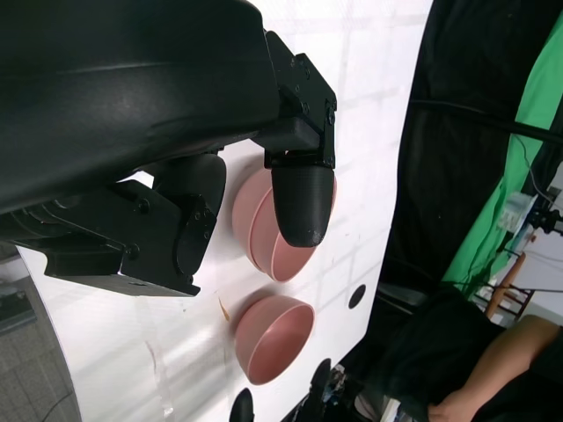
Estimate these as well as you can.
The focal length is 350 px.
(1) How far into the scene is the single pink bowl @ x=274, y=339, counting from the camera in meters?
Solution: ~0.498 m.
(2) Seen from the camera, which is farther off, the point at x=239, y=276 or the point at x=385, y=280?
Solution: The point at x=385, y=280.
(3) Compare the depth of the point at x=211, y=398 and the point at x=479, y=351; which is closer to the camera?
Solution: The point at x=211, y=398.
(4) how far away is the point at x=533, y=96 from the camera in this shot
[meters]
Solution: ~0.709 m.
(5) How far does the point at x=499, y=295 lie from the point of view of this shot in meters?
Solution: ~1.100 m.
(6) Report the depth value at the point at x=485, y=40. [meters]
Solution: ~0.718 m.
